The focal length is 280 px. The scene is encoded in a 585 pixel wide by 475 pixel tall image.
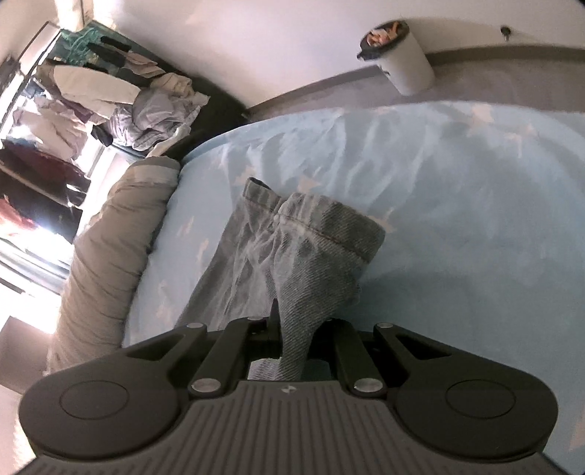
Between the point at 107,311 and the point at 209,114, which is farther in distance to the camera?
the point at 209,114

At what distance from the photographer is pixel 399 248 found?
15.2 centimetres

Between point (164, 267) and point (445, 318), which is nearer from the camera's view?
point (445, 318)

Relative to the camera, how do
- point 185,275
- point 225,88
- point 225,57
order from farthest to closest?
point 225,88
point 225,57
point 185,275

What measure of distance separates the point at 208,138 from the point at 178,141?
3.65 inches

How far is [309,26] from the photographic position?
3.309ft

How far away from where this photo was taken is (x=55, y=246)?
72.43 inches

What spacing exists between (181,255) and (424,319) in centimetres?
39.5

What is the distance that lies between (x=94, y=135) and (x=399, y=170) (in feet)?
7.73

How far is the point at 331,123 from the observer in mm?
271

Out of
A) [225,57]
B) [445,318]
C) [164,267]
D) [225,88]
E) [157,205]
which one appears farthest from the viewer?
[225,88]

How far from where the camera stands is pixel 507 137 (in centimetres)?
12.4

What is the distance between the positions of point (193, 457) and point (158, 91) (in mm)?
2117

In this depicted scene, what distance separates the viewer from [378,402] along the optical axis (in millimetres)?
49

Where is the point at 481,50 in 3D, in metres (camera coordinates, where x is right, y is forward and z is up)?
(0.710, 0.662, 0.705)

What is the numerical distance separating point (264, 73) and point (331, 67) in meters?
0.51

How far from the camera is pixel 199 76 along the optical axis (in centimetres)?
181.0

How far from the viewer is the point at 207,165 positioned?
1.670ft

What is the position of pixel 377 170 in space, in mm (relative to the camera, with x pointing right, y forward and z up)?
(63, 192, 49)

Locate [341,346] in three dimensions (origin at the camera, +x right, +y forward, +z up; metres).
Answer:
(0.014, 0.076, -0.032)

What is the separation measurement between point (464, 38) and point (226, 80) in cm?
163.0

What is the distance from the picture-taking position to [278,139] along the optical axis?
13.27 inches

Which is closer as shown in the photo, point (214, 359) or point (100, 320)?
point (214, 359)
